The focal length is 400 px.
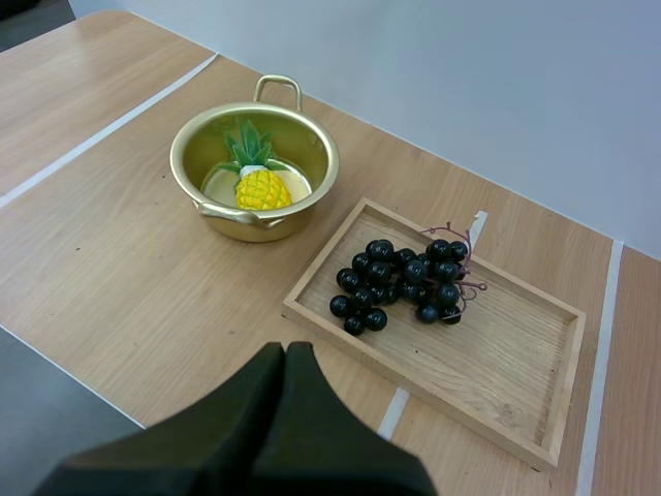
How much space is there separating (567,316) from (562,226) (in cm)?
14.1

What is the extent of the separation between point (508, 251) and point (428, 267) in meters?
0.137

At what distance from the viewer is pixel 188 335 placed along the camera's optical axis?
360mm

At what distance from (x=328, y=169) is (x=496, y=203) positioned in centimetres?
23.3

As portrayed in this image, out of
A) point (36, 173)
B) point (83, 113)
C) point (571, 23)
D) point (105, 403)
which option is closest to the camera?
point (105, 403)

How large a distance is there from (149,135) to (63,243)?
0.560 ft

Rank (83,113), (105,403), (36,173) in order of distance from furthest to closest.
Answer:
(83,113)
(36,173)
(105,403)

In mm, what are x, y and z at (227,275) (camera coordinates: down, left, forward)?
(24, 105, 399)

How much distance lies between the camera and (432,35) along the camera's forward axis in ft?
1.422

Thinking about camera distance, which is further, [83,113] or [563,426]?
[83,113]

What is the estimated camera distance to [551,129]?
0.442m

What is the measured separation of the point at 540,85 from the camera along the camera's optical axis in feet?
1.360

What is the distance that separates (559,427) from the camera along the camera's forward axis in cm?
33.2

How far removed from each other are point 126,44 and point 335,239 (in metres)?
0.462

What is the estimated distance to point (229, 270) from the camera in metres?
0.402

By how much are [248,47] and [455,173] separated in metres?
0.343

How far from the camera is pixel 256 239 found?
1.348ft

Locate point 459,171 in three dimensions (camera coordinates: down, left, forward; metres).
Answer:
(-0.105, -0.165, 0.528)

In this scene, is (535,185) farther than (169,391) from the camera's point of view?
Yes

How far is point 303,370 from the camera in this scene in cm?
9.8

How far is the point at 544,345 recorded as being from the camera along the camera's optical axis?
39.0 cm

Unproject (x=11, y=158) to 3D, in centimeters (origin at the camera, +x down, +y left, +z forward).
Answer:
(-10.3, 35.9, 44.5)

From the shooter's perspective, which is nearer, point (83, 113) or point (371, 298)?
point (371, 298)
